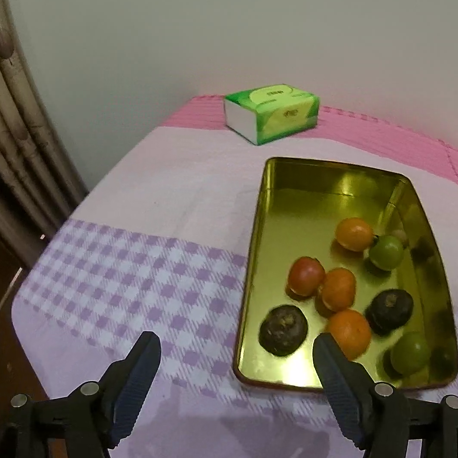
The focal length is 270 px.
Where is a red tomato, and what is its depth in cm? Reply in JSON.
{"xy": [305, 276], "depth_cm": 21.6}
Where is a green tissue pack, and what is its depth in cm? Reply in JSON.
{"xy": [272, 113], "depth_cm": 34.0}
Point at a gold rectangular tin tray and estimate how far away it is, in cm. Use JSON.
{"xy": [329, 189], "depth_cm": 29.8}
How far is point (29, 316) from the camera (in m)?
0.24
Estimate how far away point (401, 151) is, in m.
0.36
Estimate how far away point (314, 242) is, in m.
0.26
